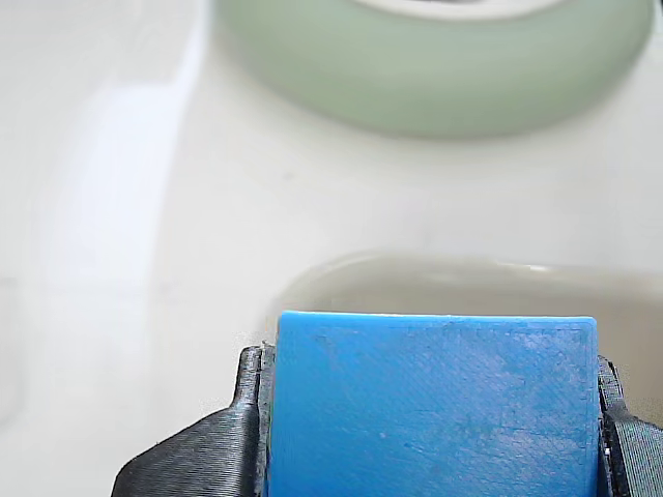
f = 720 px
Operator: If you stretched a string from point (x=78, y=303) straight to point (x=407, y=120), how long would it be in cm?
Robot: 22.9 cm
Operator: If you stretched a string from point (x=64, y=392) straight to point (x=221, y=384), how long would it be in cm?
Robot: 9.0 cm
Operator: If you stretched a string from point (x=333, y=159) straight to point (x=453, y=281), how long would it be in cm?
Robot: 10.6 cm
Operator: closer one? point (x=333, y=159) / point (x=221, y=384)
Robot: Point (x=221, y=384)
